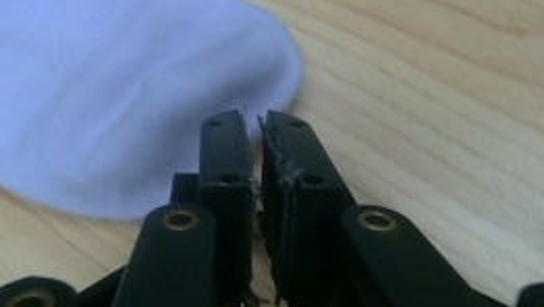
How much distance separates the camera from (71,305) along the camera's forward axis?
0.184 feet

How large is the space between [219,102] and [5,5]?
0.09 m

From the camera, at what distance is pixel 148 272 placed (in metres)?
0.06

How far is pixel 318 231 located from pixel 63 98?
0.09 metres

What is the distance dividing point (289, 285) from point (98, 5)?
0.11 m

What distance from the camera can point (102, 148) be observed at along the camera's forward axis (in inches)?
4.64

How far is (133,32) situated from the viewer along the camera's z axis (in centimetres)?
13.2

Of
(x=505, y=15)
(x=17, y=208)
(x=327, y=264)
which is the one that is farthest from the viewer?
(x=505, y=15)

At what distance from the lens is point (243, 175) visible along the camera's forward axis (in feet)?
0.26

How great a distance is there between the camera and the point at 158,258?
6.2cm

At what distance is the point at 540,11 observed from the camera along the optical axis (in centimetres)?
14.5

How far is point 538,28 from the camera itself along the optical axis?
0.470 ft

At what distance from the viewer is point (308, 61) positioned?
5.31 inches

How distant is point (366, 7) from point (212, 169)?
0.09 metres

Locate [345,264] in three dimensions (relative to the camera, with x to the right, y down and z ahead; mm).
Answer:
(11, 16, 70)

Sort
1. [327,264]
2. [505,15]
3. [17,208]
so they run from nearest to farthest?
[327,264], [17,208], [505,15]

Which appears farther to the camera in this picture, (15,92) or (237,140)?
(15,92)

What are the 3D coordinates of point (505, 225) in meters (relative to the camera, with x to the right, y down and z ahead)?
(0.057, 0.017, 0.121)

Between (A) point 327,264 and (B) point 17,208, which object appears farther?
(B) point 17,208

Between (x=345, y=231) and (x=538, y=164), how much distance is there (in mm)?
80

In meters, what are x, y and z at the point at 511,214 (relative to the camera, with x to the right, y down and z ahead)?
(0.058, 0.015, 0.122)

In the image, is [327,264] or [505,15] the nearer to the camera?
[327,264]

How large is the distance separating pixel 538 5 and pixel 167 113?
4.63 inches
